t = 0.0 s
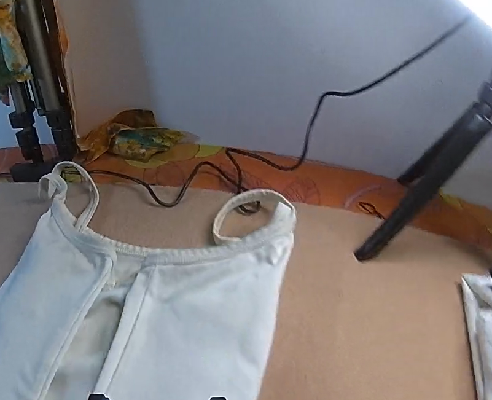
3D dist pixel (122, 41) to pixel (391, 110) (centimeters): 28.0
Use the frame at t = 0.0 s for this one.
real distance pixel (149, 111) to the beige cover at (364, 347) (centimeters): 33.0
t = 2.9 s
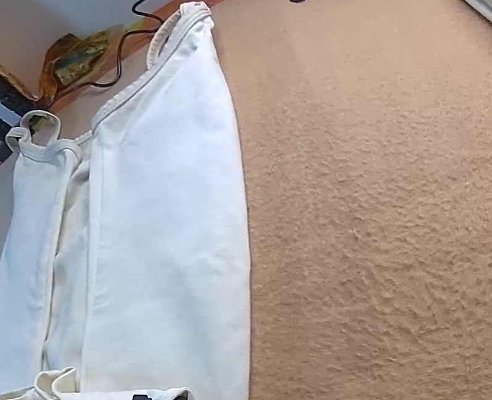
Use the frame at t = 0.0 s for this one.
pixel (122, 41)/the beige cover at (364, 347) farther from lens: pixel (122, 41)
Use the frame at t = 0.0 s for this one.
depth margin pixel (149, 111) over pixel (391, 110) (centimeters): 5.6
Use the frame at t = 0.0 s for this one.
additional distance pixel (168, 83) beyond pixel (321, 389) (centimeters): 19.1
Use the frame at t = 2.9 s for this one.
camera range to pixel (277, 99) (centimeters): 19.4
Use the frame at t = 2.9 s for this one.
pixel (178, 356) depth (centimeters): 12.9
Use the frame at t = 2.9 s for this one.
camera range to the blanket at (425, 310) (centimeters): 10.8
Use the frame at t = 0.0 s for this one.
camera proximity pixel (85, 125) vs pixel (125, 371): pixel (125, 371)
